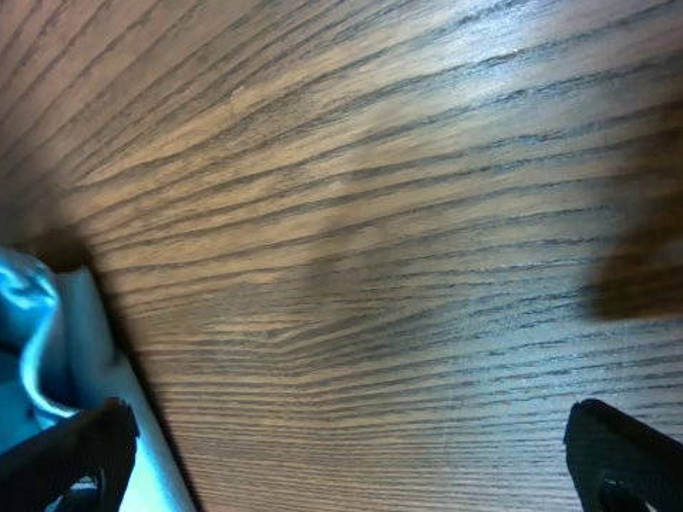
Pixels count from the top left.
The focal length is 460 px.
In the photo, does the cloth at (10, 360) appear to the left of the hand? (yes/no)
yes
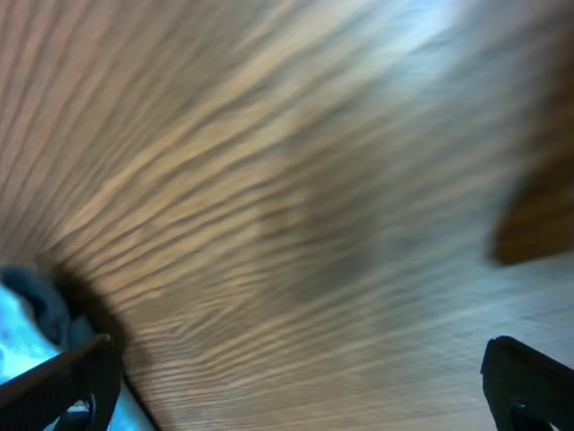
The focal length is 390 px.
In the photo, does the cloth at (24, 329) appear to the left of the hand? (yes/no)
yes
